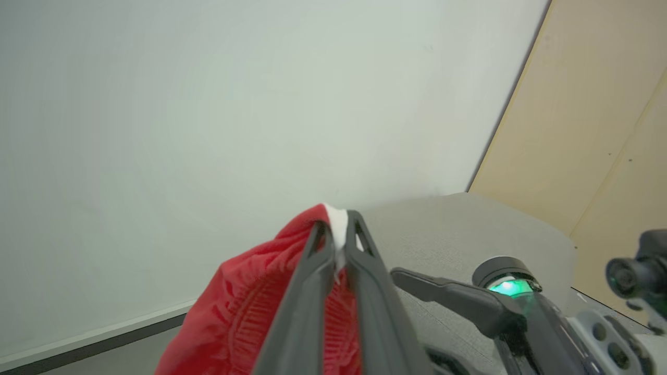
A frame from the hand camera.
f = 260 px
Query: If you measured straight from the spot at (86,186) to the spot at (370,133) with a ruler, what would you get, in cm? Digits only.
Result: 70.0
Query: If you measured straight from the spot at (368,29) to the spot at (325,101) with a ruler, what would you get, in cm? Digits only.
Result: 21.3
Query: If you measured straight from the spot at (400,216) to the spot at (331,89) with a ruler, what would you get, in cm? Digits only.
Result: 41.1
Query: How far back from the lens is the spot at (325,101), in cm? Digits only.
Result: 65.9
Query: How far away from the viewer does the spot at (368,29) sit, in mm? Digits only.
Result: 644
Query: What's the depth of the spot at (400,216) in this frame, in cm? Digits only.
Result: 76.7
